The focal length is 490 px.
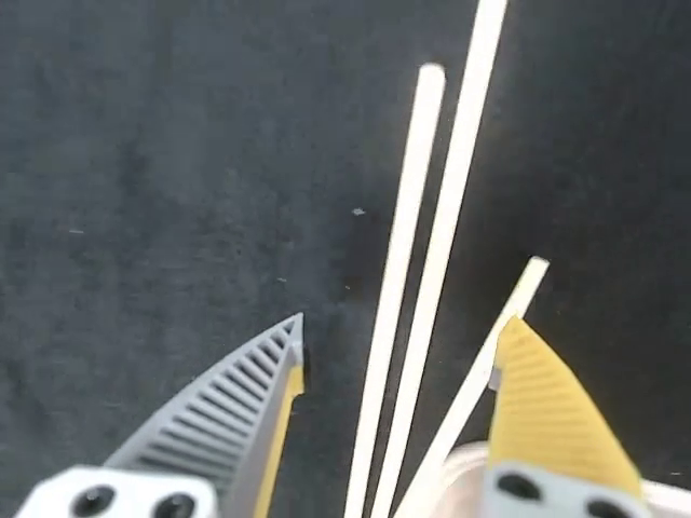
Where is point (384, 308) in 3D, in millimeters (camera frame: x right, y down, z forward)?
(14, 15, 137)

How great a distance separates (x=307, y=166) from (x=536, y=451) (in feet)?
0.260

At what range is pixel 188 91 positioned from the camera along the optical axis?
11.7 centimetres

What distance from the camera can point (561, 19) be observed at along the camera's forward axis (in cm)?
11.1

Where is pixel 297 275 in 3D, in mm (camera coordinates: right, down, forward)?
(-10, 6, 134)

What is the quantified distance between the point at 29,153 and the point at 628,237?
15.4 cm

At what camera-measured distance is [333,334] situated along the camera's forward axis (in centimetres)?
14.0

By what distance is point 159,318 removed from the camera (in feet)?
0.454

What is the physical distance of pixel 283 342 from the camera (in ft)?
0.388

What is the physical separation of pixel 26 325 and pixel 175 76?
8.3 centimetres

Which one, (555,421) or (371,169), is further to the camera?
(371,169)

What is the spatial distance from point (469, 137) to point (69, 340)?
0.123m

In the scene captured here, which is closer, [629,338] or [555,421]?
[555,421]

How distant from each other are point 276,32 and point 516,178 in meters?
0.068

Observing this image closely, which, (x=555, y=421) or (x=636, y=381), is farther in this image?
(x=636, y=381)

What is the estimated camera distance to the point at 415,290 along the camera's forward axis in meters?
0.135

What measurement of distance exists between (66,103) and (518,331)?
121 millimetres

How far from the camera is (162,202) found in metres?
0.126

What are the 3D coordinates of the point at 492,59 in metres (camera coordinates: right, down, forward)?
(0.037, -0.044, 0.113)

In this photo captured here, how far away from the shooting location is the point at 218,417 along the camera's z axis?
93 millimetres

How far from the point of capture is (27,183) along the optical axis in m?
0.125
